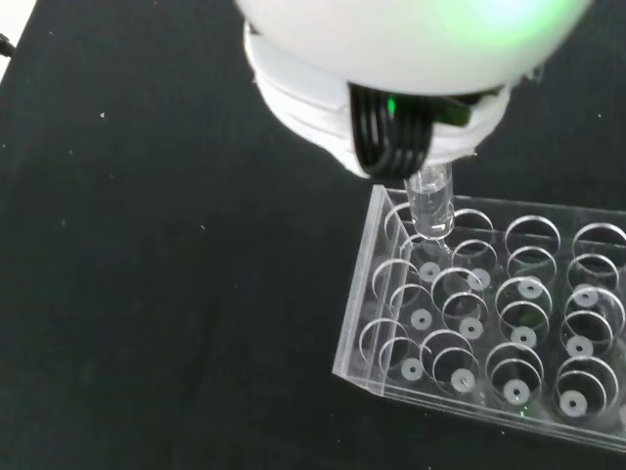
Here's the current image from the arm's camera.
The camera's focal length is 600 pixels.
- So how far away from us is the rack @ (469, 324) in this picture?
- The z-distance from the camera to the rack @ (469, 324) is 288 mm.
- 600 mm — is the spot at pixel (469, 395) closer than that to the camera? (yes/no)
- Yes
- Looking at this photo, what's the depth of the spot at pixel (378, 235)?
- The estimated depth of the spot at pixel (378, 235) from the camera is 247 mm.
- Distance of the spot at pixel (92, 285) from the lens?
- The estimated depth of the spot at pixel (92, 285) from the camera is 370 mm.
- What is the distance between the spot at pixel (378, 235) and the rack @ (469, 324), measured point to point?
- The spot at pixel (378, 235) and the rack @ (469, 324) are 76 mm apart.
- Let me know the depth of the spot at pixel (394, 419).
- The spot at pixel (394, 419) lies at roughly 289 mm from the camera.
- Does the gap between the lens and the spot at pixel (333, 223) exceed 580 mm? (yes/no)
- No
- Please tell me the depth of the spot at pixel (186, 447) as seen from the camera.
- From the lens, the spot at pixel (186, 447) is about 317 mm away.
